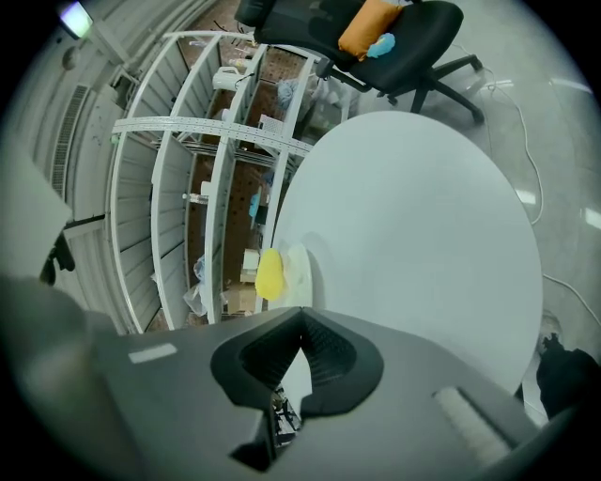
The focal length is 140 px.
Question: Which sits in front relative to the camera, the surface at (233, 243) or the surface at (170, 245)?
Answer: surface at (170, 245)

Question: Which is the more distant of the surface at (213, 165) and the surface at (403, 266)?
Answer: surface at (213, 165)

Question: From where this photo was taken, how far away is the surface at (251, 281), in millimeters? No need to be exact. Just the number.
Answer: 1134

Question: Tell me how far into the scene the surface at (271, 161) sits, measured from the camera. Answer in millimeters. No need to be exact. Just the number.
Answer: 1339

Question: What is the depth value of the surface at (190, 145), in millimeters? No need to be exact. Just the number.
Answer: 1021

